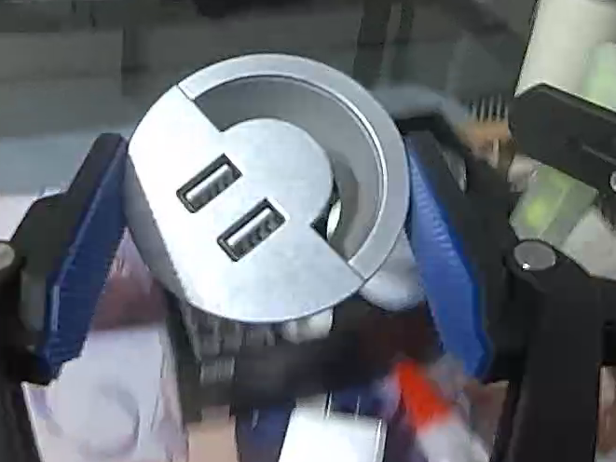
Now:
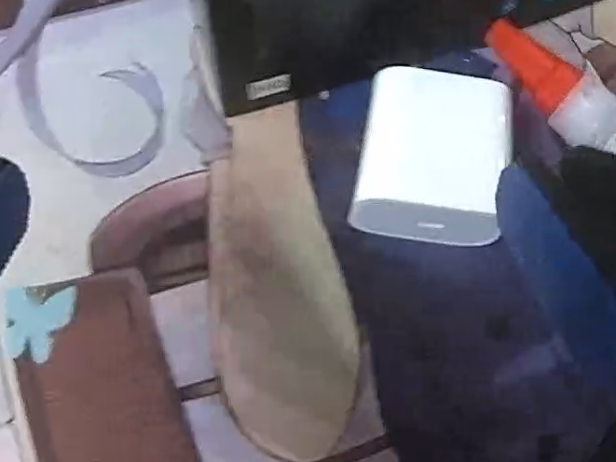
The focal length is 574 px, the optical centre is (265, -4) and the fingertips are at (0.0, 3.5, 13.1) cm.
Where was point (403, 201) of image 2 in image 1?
out of view
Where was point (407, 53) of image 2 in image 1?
[319, 385]
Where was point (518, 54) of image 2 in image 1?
[411, 384]
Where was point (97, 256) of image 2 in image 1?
out of view
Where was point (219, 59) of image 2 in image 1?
[179, 377]
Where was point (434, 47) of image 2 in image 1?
[339, 387]
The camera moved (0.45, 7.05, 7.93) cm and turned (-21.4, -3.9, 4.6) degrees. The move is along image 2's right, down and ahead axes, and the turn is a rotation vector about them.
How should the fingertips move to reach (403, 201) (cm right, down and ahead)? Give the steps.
Match in image 1: out of view, so can't triangulate
Depth by eye ≈ 13.4 cm
Right of the camera ≈ 3.4 cm
Down from the camera ≈ 5.1 cm
From the fingertips = (right, down, depth) - fingertips = (3.4, 5.1, 13.4) - (0.0, 3.5, 13.1) = (3.4, 1.6, 0.3) cm
Would the fingertips close on that exact spot? maybe
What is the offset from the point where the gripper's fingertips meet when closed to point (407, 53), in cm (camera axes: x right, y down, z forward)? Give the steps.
Match in image 1: (319, 385)
Lens distortion: too large to triangulate
Depth by eye ≈ 18.5 cm
Right of the camera = (x - centre x) × depth / focal length = (407 - 265) × 18.5 / 574 = 4.6 cm
Down from the camera = (y - centre y) × depth / focal length = (53 - (-4)) × 18.5 / 574 = 1.8 cm
From the fingertips = (right, down, depth) - fingertips = (4.6, 1.8, 18.5) - (0.0, 3.5, 13.1) = (4.6, -1.7, 5.4) cm
Would the fingertips close on that exact spot? no
